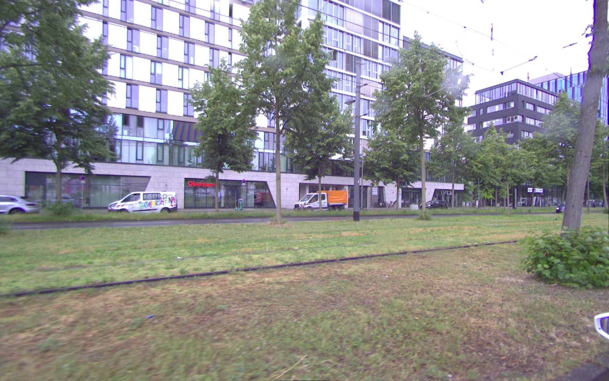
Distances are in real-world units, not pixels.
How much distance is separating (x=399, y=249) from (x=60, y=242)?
920cm

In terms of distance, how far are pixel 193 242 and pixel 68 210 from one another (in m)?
16.6

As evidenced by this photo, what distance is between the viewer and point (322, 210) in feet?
94.6

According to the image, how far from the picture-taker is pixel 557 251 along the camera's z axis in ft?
16.2

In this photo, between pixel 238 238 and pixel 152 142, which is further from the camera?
pixel 152 142

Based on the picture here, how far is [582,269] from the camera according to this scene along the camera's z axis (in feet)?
15.5

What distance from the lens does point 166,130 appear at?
117 ft

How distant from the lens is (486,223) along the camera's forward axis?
1595cm

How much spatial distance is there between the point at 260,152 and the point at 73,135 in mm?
23132

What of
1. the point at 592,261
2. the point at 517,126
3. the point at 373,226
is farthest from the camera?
the point at 517,126

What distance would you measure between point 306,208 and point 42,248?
22415 mm

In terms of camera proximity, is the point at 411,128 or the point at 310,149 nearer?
the point at 411,128

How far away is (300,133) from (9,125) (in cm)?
1708

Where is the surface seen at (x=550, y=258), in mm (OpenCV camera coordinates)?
(3514, 908, 4496)

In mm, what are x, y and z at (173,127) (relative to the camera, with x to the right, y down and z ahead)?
(-15225, -7144, 35768)

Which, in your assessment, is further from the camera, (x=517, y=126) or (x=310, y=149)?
(x=517, y=126)

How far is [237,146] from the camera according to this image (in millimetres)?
22977

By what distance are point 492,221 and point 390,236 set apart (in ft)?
33.2

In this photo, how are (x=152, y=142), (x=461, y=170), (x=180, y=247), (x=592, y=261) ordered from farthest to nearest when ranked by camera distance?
(x=461, y=170) → (x=152, y=142) → (x=180, y=247) → (x=592, y=261)

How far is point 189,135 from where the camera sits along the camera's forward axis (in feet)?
120

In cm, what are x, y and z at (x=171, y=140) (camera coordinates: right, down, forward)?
(-1552, -572, 3572)

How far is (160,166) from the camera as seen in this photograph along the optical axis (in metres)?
34.9

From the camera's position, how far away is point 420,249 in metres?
8.09
